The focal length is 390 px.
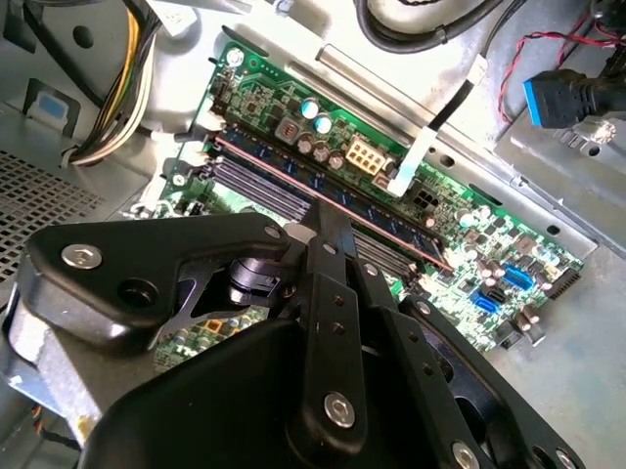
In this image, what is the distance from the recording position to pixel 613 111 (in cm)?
14.0

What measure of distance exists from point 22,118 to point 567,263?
1.074ft

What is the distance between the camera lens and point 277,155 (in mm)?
193

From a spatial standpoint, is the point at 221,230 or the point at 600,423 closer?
the point at 221,230

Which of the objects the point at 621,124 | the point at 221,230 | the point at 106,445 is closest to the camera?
the point at 106,445

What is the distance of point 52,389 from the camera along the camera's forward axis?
2.62 inches

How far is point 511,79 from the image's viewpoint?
0.654ft

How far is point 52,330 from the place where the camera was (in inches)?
2.58

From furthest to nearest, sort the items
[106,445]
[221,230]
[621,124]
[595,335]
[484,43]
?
[595,335], [484,43], [621,124], [221,230], [106,445]

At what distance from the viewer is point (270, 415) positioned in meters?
0.06

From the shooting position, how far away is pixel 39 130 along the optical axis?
0.677 feet

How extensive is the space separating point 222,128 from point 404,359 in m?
0.15

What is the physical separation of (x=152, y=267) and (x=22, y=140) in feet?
0.56

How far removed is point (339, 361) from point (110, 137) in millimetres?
181

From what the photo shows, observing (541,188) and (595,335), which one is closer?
(541,188)

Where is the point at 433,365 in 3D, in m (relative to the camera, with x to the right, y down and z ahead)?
(0.026, 0.029, 0.084)

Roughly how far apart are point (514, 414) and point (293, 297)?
5.8 cm

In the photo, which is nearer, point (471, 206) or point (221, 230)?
point (221, 230)

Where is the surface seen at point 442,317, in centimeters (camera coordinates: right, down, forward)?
(4.0, 2.5, 11.7)

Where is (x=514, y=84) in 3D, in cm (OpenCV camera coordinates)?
(10.6, -7.8, 20.1)

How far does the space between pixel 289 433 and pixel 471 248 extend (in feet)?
0.66

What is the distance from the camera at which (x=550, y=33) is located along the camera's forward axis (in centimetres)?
15.5

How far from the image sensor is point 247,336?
7.9cm
